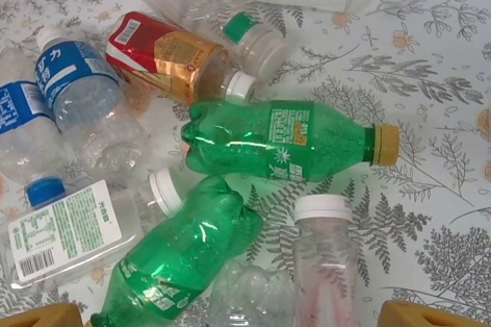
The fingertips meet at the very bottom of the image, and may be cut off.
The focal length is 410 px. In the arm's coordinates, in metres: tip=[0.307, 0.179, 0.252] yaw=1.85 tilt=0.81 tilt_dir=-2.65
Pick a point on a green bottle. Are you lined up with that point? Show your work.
Green bottle: at (274, 140)
Where the gripper would land if it went straight down: (293, 314)
Gap right in the image ≈ -0.007 m
Gap up in the image ≈ 0.118 m
Image right, in the arm's axes = (cos(yaw), sin(yaw)) = (cos(1.85), sin(1.85)) = (-0.276, 0.961)
Image up, in the arm's axes = (-sin(yaw), cos(yaw)) = (-0.961, -0.276)
Move = gap right × image right + gap up × image up = -0.007 × (-0.276, 0.961) + 0.118 × (-0.961, -0.276) = (-0.111, -0.039) m
Target = tip + move = (0.307, 0.179) + (-0.111, -0.039) = (0.196, 0.140) m
Distance to move = √((-0.111)² + (-0.039)²) = 0.118 m
Lined up (within 0.02 m)? 0.118 ≥ 0.02, so no
